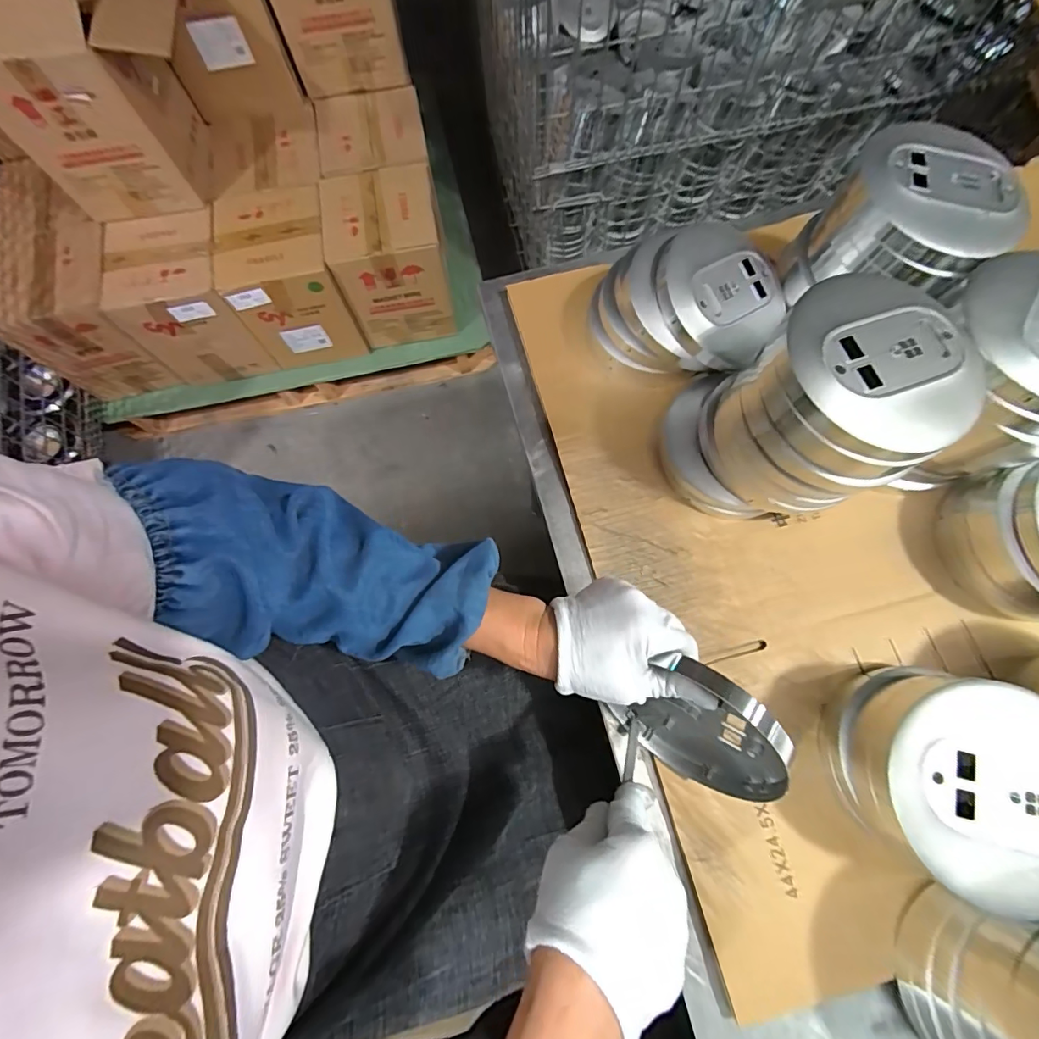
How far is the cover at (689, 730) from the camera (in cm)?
34.5
